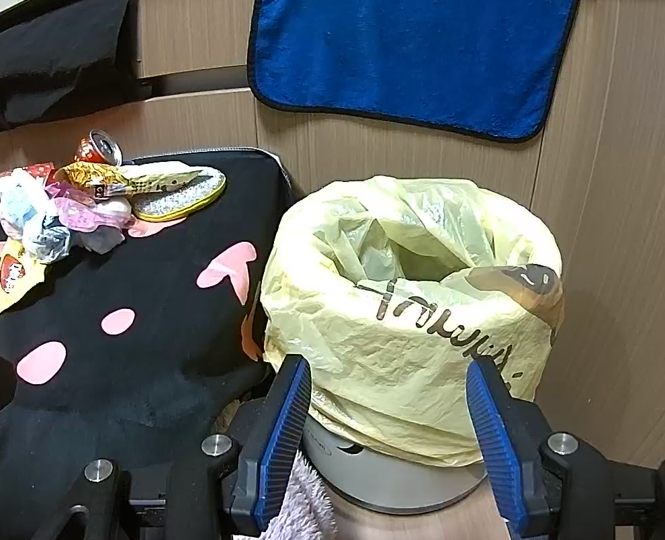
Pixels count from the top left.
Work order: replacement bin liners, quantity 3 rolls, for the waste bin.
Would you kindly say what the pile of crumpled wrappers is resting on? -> A black surface with pink spots.
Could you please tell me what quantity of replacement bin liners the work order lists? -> The work order lists 3 rolls of replacement bin liners.
Need depth of point (x=50, y=254) from the camera. In cm, please. Number only. -> 30.3
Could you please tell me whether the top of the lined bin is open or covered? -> The top of the lined bin is open.
I want to know how far point (x=155, y=212) is from the camera. In cm, please. Number only. -> 38.0
am i right that the yellow bag located at (x=409, y=311) is further from camera than point (x=191, y=64)
Return a boolean. -> False
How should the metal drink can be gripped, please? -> Gently around its sides, without crushing it.
